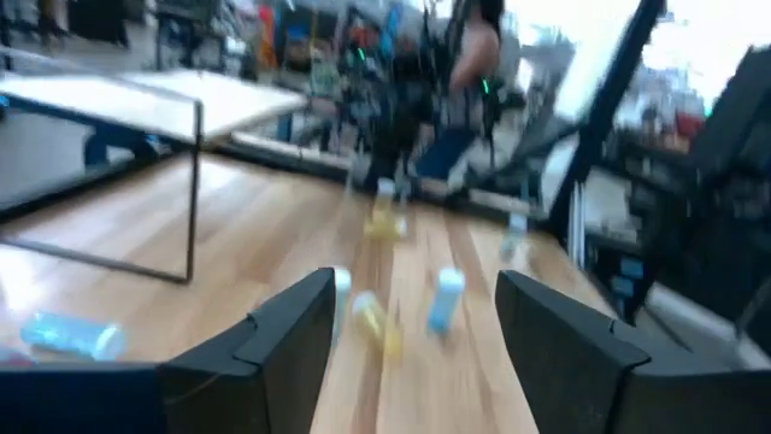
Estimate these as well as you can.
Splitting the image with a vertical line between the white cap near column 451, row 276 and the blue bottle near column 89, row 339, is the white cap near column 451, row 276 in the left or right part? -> Right
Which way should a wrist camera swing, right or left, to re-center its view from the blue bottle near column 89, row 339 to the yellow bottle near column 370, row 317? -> Right
